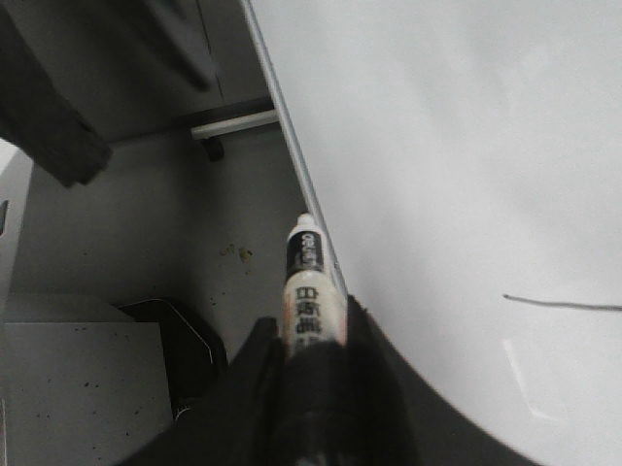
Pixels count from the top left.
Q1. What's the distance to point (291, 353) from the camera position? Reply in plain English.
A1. I'd estimate 10 centimeters.

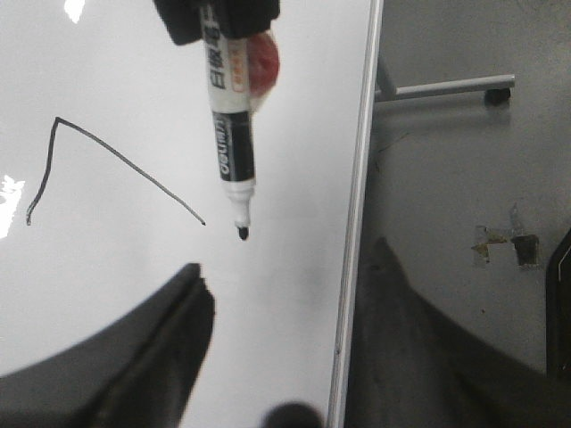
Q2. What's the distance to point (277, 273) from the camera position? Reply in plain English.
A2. I'd estimate 39 centimeters.

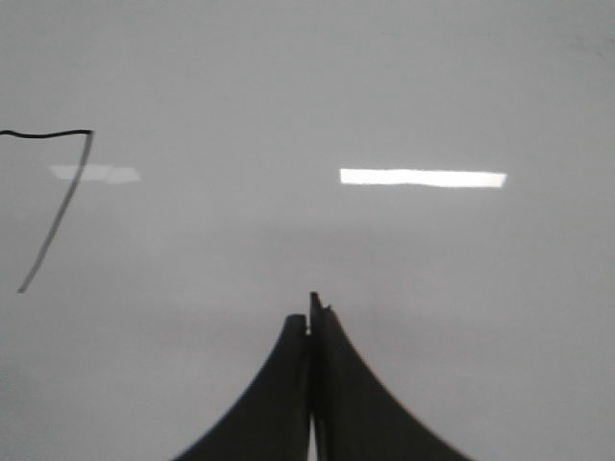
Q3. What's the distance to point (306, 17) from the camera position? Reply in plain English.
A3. I'd estimate 33 centimeters.

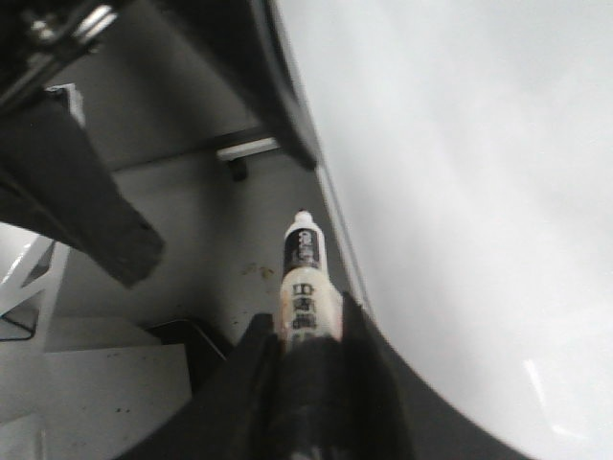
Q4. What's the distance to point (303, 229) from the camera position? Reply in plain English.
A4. I'd estimate 17 centimeters.

